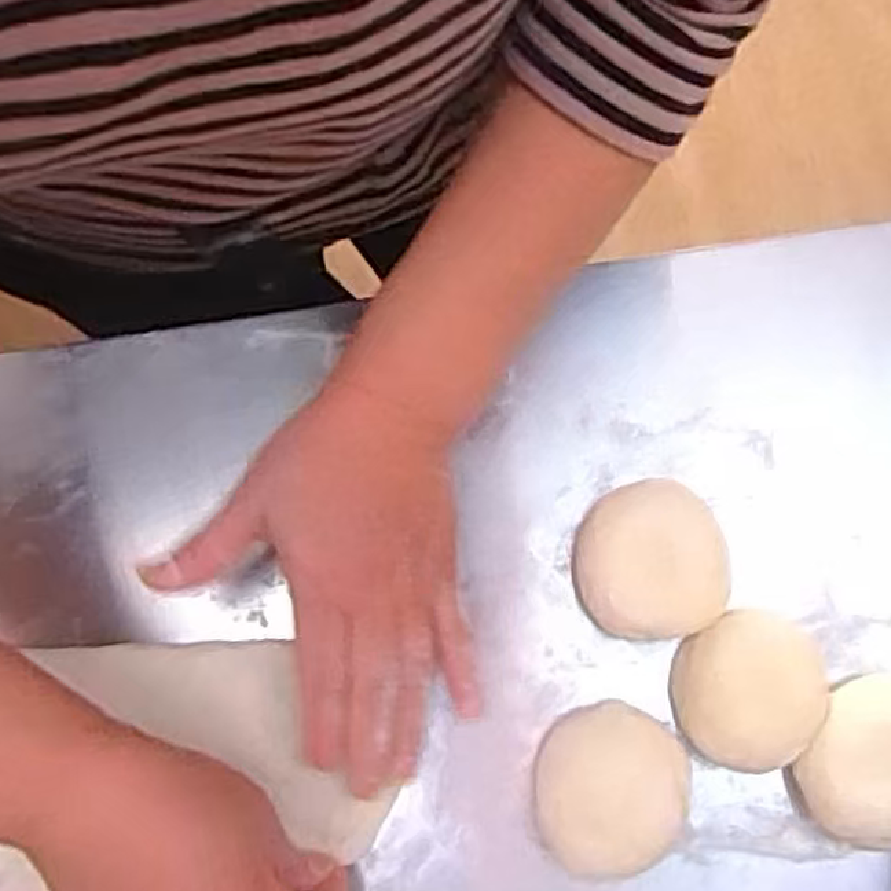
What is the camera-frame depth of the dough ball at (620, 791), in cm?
41.1
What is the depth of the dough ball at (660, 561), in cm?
42.8
